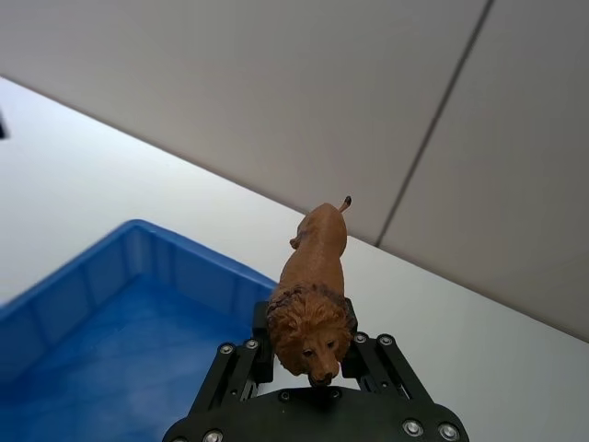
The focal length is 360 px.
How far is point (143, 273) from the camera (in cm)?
38.9
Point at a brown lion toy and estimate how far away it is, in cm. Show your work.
Location: (317, 277)
Endpoints: (273, 292), (343, 290)
Span in pixels = sqrt((343 - 273)^2 + (292 - 290)^2) = 70 px
Real span ≈ 2.8 cm
Distance from the camera = focal length * real span / span in pixels = 360 * 2.8 / 70 = 14.4 cm
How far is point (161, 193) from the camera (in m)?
0.521
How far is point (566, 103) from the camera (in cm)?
35.7
